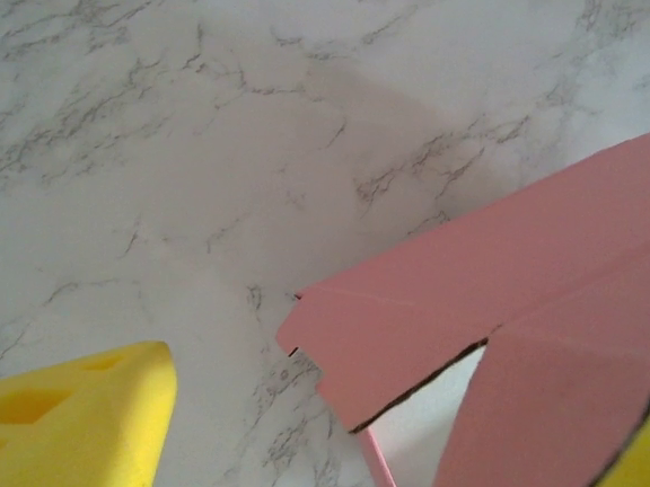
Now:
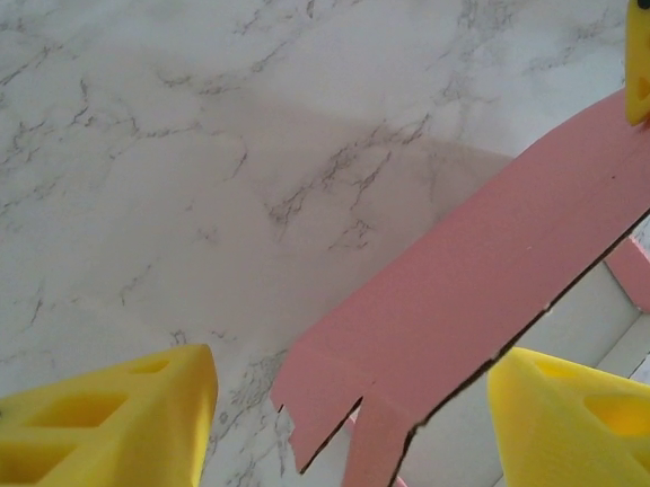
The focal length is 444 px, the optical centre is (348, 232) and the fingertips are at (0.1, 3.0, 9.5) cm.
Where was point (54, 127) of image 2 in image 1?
[168, 68]
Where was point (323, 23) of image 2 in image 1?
[440, 2]
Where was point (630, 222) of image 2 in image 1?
out of view
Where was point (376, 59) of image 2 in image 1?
[486, 49]
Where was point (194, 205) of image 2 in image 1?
[287, 168]
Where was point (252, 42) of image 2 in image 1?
[366, 11]
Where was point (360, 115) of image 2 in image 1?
[460, 105]
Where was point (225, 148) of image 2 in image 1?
[324, 116]
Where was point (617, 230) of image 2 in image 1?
out of view
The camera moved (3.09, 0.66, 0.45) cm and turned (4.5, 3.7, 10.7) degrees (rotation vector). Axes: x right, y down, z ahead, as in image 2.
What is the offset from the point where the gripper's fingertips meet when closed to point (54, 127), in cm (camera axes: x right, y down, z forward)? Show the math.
In image 1: (168, 68)
Lens distortion: small
With the camera's turn undone = (168, 68) rotated by (-4.5, -3.7, -10.7) degrees = (114, 141)
Shift in x = 114 - 54 = 60 px
Pixels from centre = 114 - 348 = -234 px
Depth = (focal length · move right - pixels from centre · move ahead) / shift = (444 · 3.09 - (-234) · 0.45) / 60 = (1371.96 - (-105.3)) / 60 = 1477.26 / 60 = 24.6 cm
Right of the camera ≈ -16.5 cm
Down from the camera ≈ -5.9 cm
Offset = (right, down, depth) - fingertips = (-16.5, -5.9, 24.6) - (0.1, 3.0, 9.5) = (-16.6, -8.9, 15.1) cm
Between the fingers? no
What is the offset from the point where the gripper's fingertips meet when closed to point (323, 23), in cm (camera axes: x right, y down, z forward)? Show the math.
In image 1: (440, 2)
Lens distortion: small
With the camera's turn undone = (440, 2) rotated by (-4.5, -3.7, -10.7) degrees = (369, 36)
Shift in x = 369 - 323 = 46 px
Pixels from centre = 369 - 348 = 21 px
Depth = (focal length · move right - pixels from centre · move ahead) / shift = (444 · 3.09 - 21 · 0.45) / 46 = (1371.96 - 9.45) / 46 = 1362.51 / 46 = 29.6 cm
Right of the camera ≈ -1.7 cm
Down from the camera ≈ -14.1 cm
Offset = (right, down, depth) - fingertips = (-1.7, -14.1, 29.6) - (0.1, 3.0, 9.5) = (-1.8, -17.1, 20.1) cm
Between the fingers? no
